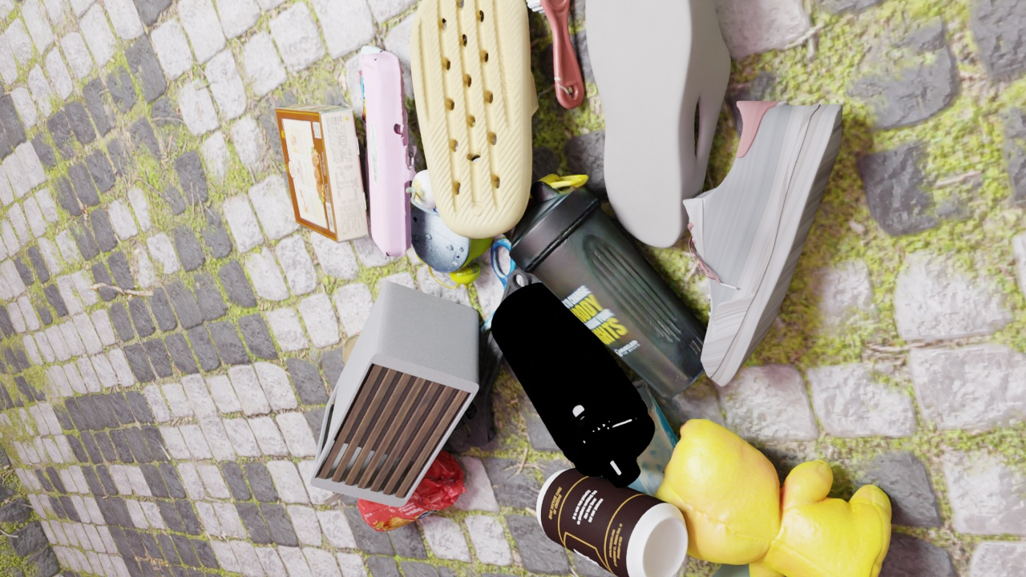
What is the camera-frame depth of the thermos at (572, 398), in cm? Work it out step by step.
Edges: (506, 296), (637, 478)
Actual size across the view ≈ 20.7 cm
Size in pixels = √((637 - 506)² + (478 - 296)²) = 224 px
Focal length ≈ 740 px
Distance = focal length × actual size / size in pixels = 740 × 20.7 / 224 = 68.4 cm
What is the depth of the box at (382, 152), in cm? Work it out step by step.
Edges: (382, 49), (395, 257)
Actual size across the view ≈ 21.9 cm
Size in pixels = √((395 - 382)² + (257 - 49)²) = 208 px
Distance = focal length × actual size / size in pixels = 740 × 21.9 / 208 = 77.9 cm
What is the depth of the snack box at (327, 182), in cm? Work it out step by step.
Edges: (314, 105), (337, 241)
Actual size across the view ≈ 15.9 cm
Size in pixels = √((337 - 314)² + (241 - 105)²) = 138 px
Distance = focal length × actual size / size in pixels = 740 × 15.9 / 138 = 85.3 cm
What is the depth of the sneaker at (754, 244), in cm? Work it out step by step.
Edges: (820, 104), (718, 385)
Actual size across the view ≈ 23.8 cm
Size in pixels = √((820 - 718)² + (385 - 104)²) = 299 px
Distance = focal length × actual size / size in pixels = 740 × 23.8 / 299 = 58.9 cm
